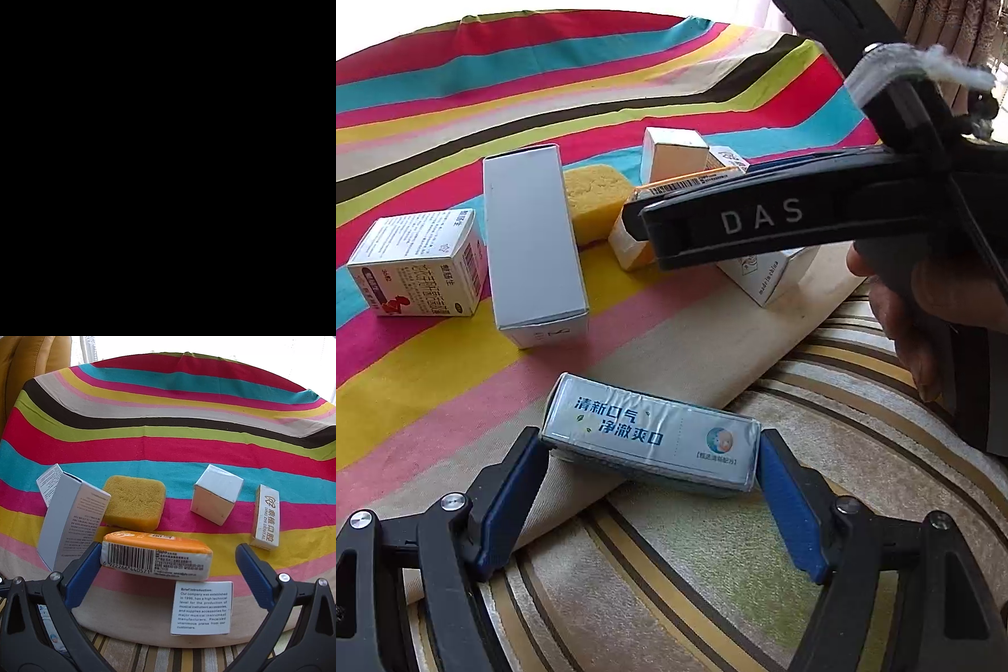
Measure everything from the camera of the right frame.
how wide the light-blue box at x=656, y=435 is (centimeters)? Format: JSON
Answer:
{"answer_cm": 2.4}
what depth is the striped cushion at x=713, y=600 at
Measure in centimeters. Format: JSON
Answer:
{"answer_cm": 8.8}
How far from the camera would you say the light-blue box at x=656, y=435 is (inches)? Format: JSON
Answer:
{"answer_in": 4.2}
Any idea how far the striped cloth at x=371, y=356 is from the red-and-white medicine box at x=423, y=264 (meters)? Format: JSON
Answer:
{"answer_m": 0.062}
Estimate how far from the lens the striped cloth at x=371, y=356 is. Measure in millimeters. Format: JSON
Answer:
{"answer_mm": 141}
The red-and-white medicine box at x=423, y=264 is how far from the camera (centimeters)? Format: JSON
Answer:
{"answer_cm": 13.1}
